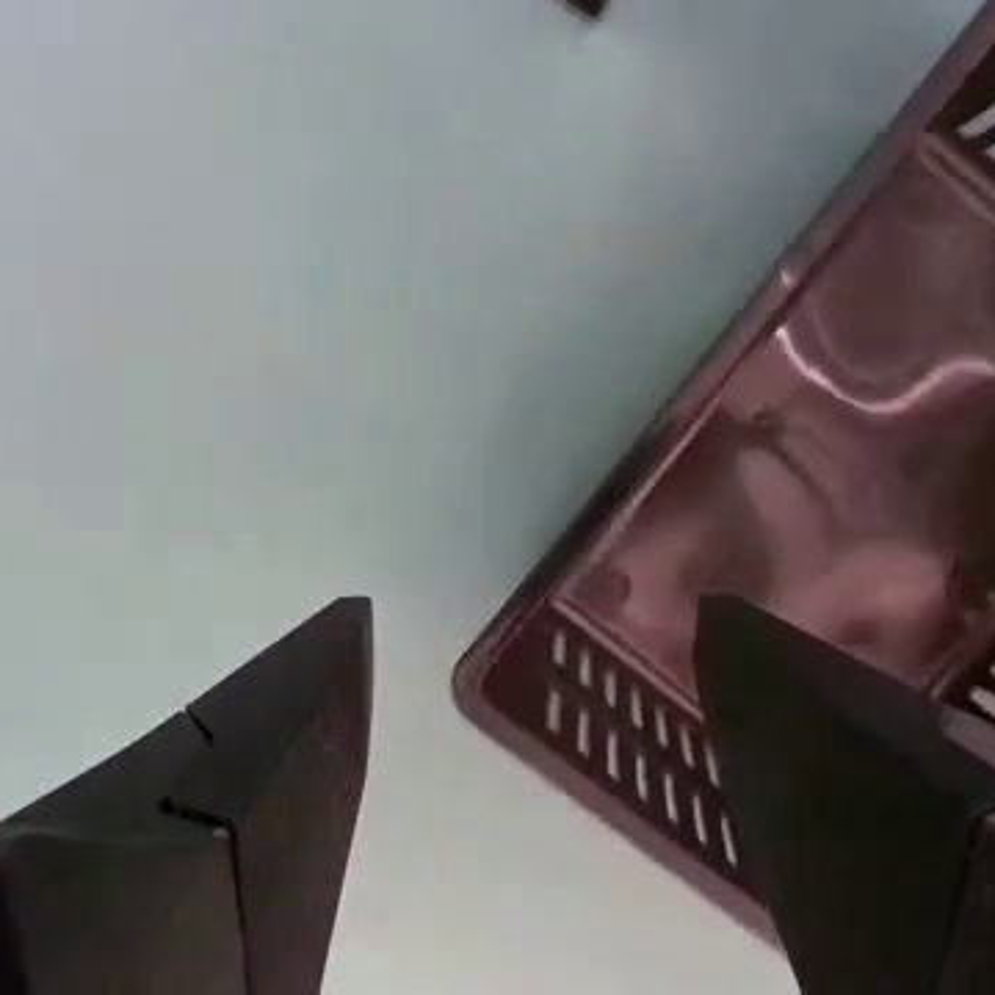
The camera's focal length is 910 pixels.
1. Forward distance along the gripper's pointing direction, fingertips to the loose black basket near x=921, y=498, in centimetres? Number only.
8.6
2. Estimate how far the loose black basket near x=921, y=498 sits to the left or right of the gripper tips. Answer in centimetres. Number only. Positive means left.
-8.6
